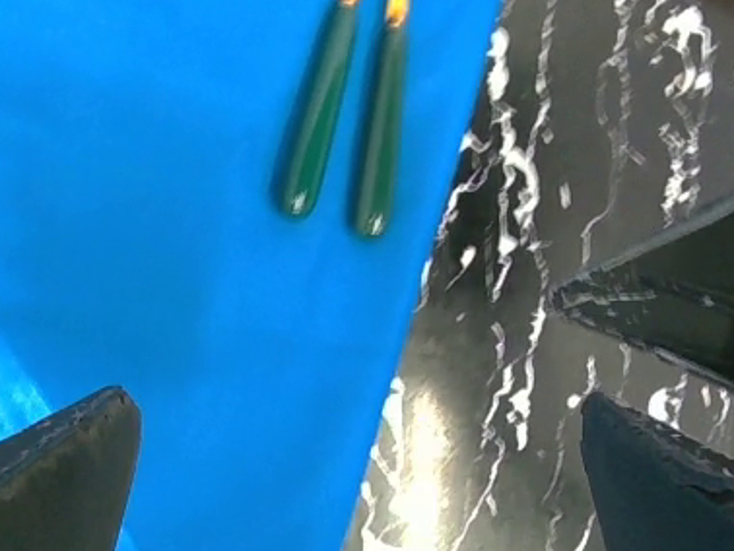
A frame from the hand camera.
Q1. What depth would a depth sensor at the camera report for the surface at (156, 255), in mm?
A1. roughly 265 mm

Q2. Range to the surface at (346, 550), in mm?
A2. roughly 301 mm

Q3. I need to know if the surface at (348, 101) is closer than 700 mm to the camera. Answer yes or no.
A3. yes

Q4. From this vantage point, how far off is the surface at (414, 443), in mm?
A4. roughly 315 mm

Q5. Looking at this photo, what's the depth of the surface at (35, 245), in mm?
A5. roughly 247 mm

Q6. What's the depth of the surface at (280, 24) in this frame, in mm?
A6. roughly 284 mm

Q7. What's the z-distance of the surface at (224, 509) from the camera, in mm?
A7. roughly 275 mm

